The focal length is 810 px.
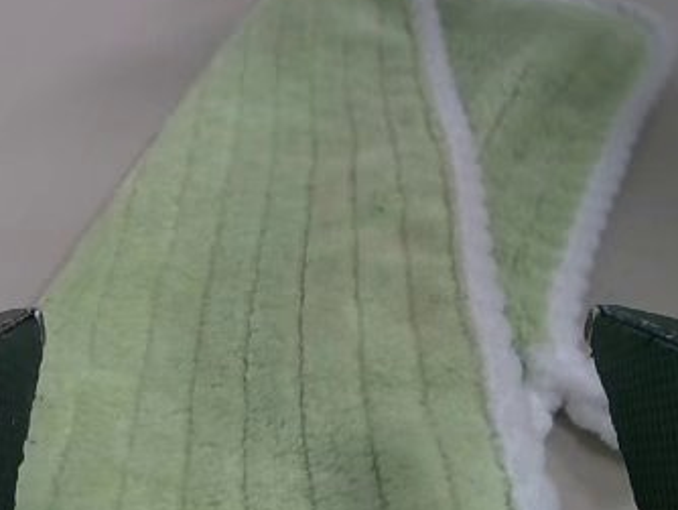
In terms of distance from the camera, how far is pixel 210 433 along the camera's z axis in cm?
15.9

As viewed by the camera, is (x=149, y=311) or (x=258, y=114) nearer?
(x=149, y=311)

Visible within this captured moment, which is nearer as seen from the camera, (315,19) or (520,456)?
(520,456)

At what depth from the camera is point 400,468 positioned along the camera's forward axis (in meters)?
0.154

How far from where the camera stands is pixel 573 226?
224 millimetres

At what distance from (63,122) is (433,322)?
158mm

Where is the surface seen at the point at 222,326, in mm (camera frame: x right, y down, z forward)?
(-27, 16, 182)

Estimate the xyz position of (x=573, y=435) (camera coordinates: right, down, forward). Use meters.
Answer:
(0.048, 0.037, 0.171)

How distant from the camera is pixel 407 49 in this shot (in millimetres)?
292

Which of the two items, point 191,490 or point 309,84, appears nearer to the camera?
point 191,490

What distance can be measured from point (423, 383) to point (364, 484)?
0.028 meters

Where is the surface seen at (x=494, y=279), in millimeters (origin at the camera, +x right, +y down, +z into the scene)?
(36, 6, 196)

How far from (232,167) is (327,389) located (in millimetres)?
90

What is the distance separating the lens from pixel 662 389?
3.49 inches

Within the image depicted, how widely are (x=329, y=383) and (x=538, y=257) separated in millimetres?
72

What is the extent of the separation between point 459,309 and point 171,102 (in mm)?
146

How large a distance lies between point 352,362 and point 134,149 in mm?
126

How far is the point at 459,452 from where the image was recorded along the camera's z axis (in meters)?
0.160

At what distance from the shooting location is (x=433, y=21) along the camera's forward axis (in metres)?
0.311

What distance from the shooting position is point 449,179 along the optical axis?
0.736ft

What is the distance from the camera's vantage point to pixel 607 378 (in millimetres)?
100
